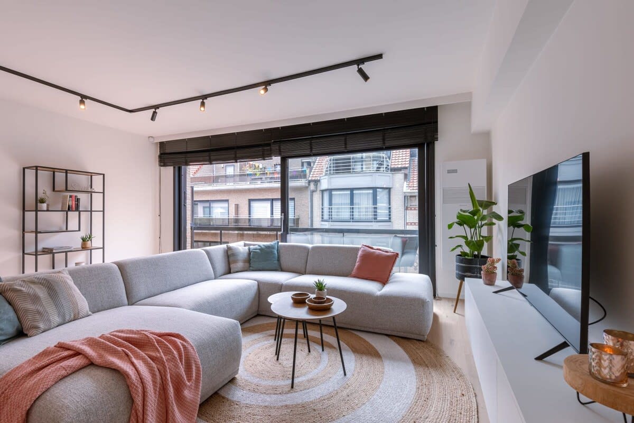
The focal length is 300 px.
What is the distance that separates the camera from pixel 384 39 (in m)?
2.36

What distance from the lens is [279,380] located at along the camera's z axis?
1991 millimetres

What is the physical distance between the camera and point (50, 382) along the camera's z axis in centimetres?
121

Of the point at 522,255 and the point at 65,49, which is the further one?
the point at 65,49

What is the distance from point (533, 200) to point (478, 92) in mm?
1799

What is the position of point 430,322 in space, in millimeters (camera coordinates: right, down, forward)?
(1021, 992, 2668)

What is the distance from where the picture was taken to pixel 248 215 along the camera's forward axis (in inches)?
195

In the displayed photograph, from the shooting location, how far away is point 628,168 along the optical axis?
103cm

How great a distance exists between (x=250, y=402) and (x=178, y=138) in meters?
4.70

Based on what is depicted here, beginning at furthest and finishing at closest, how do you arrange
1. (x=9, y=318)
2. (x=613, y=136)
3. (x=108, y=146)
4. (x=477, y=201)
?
(x=108, y=146), (x=477, y=201), (x=9, y=318), (x=613, y=136)

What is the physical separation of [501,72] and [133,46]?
9.28 feet

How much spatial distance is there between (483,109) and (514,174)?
730 millimetres

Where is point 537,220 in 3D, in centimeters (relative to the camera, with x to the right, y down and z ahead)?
(109, 5, 148)

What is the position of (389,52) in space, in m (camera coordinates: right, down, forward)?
(0.62, -1.36, 2.54)

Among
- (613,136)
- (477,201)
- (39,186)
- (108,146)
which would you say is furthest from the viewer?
(108,146)

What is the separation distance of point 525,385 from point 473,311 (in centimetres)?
113

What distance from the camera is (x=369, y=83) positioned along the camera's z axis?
125 inches

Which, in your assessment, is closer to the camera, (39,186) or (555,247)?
(555,247)

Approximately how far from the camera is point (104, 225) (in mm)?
4484

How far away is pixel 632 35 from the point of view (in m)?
0.99

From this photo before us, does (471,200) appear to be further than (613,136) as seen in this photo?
Yes

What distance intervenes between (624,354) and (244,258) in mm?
3483

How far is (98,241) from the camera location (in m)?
4.49
